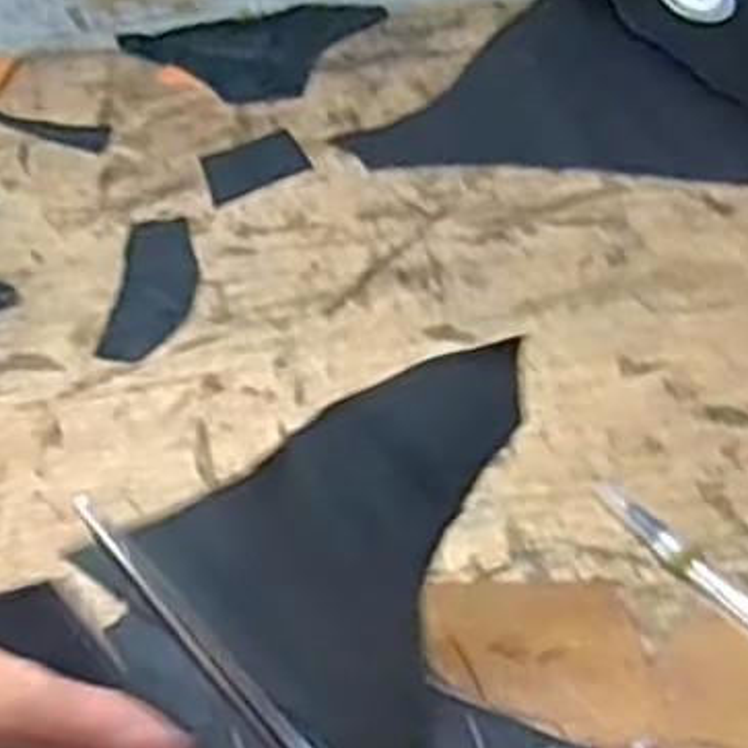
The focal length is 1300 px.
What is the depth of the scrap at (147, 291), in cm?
59.1
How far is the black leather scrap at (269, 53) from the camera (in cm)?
69.6
